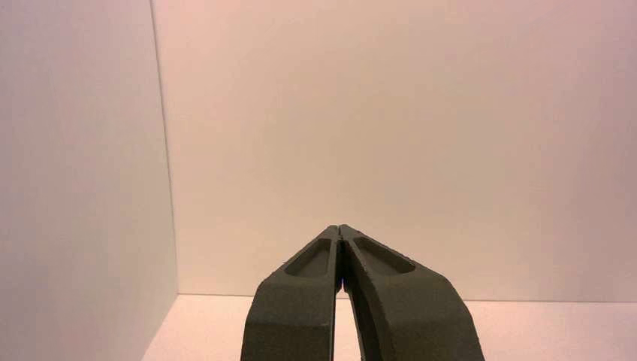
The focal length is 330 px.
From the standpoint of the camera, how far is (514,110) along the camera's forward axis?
0.57 metres

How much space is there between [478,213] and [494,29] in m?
0.33

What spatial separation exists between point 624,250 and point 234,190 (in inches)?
31.22

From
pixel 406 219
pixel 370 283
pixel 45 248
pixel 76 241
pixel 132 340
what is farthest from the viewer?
pixel 406 219

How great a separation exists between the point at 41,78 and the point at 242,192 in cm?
34.3

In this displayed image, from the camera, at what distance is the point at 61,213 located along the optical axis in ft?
1.22

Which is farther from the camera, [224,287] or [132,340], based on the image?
[224,287]

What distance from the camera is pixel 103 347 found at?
45.3 centimetres

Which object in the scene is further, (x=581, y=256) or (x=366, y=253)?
(x=581, y=256)

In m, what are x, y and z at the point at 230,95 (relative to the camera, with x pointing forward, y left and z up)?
(0.570, 0.153, 0.153)

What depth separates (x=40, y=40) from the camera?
33.5 cm

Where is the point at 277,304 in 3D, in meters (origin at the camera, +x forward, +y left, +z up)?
(0.075, 0.009, -0.028)

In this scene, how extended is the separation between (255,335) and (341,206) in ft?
1.84

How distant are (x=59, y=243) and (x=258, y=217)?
322 millimetres

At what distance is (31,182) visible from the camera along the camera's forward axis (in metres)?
0.33

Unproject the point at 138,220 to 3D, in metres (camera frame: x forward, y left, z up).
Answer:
(0.527, 0.291, -0.061)

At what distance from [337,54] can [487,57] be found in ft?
0.83

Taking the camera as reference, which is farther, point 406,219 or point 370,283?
point 406,219

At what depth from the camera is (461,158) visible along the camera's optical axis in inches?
23.52

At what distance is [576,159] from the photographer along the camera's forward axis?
1.963ft

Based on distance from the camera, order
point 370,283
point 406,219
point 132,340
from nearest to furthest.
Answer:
point 370,283, point 132,340, point 406,219

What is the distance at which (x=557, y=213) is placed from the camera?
0.63 m

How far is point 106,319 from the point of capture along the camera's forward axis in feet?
1.50
